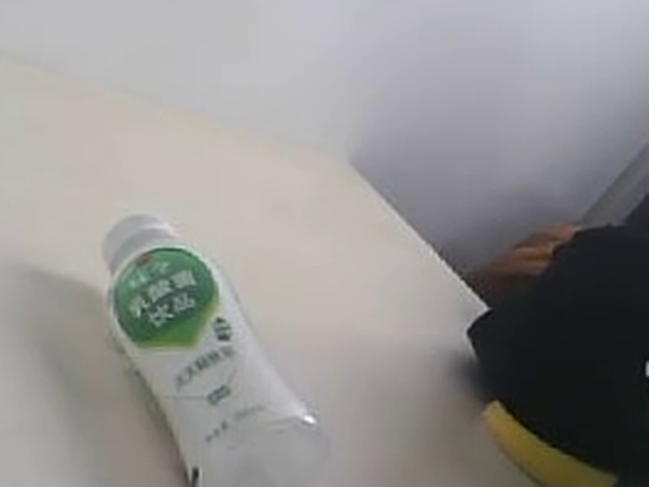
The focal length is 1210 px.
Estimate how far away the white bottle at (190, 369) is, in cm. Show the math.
Physical span ≈ 5.3 cm
Endpoints: (154, 391), (252, 335)
Span in the image = √((252 - 154)² + (391 - 335)²) = 113 px
Depth = focal length × physical span / span in the image = 1210 × 5.3 / 113 = 56.8 cm
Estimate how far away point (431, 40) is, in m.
1.145
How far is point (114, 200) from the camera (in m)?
0.766
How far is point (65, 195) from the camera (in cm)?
72.6
